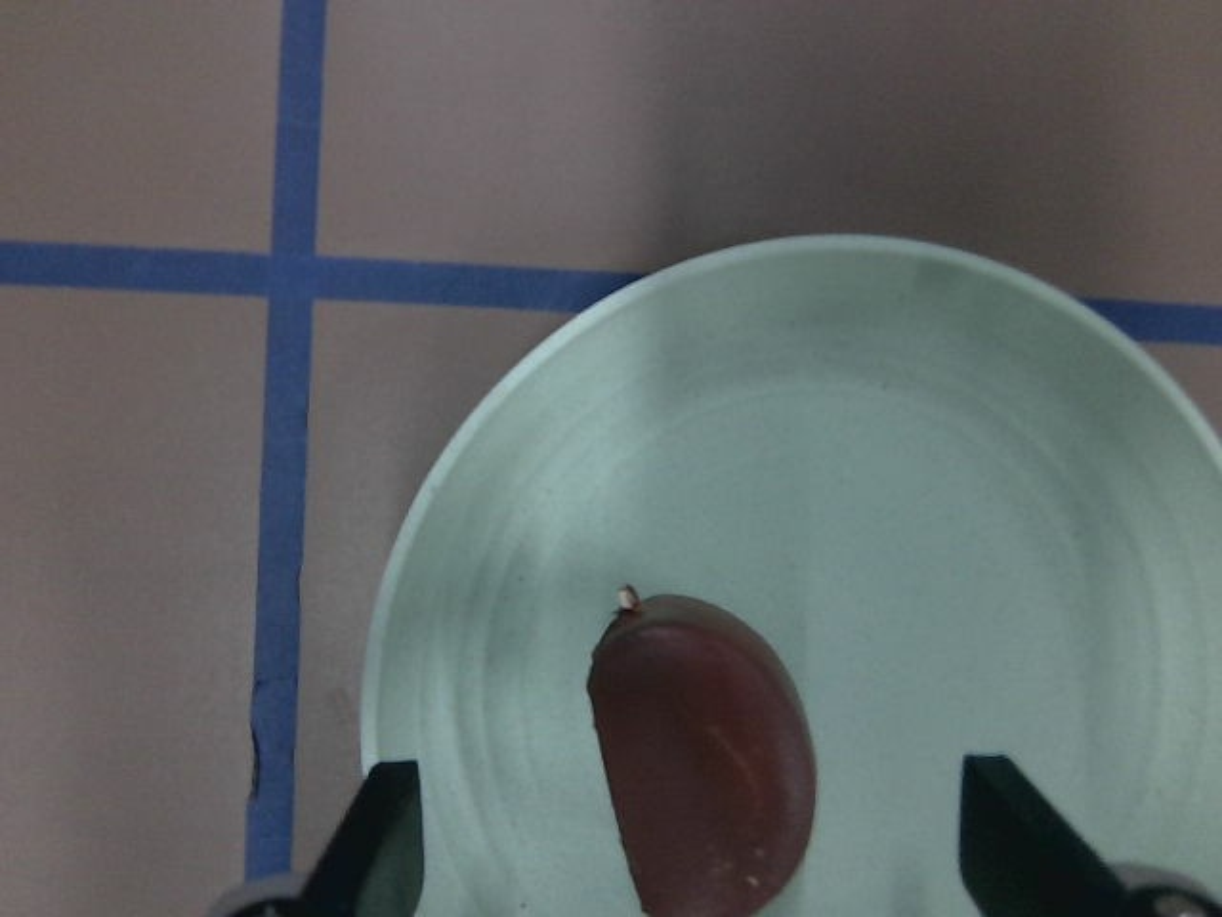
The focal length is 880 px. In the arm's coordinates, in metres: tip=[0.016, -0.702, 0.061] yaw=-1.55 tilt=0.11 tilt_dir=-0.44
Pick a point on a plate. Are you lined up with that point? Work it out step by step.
Plate: at (881, 447)
Going straight down, the gripper lands at: (681, 769)
Error right in the image ≈ 0.052 m
Error up in the image ≈ 0.060 m
Image right, in the arm's axes = (cos(yaw), sin(yaw)) = (cos(-1.55), sin(-1.55)) = (0.021, -1.000)
Image up, in the arm's axes = (-sin(yaw), cos(yaw)) = (1.000, 0.021)
Move = error right × image right + error up × image up = 0.052 × (0.021, -1.000) + 0.060 × (1.000, 0.021) = (0.061, -0.051) m
Target = tip + move = (0.016, -0.702) + (0.061, -0.051) = (0.077, -0.753) m
Distance to move = √(0.061² + (-0.051)²) = 0.080 m
Lined up (within 0.02 m)? 0.080 ≥ 0.02, so no
